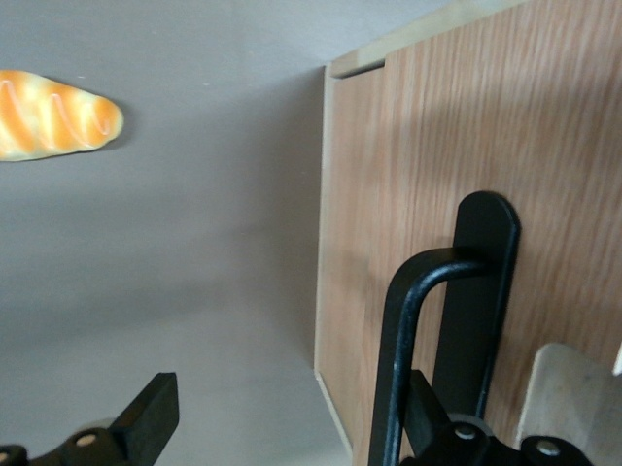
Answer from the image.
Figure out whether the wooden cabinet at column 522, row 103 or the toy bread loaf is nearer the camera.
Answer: the wooden cabinet
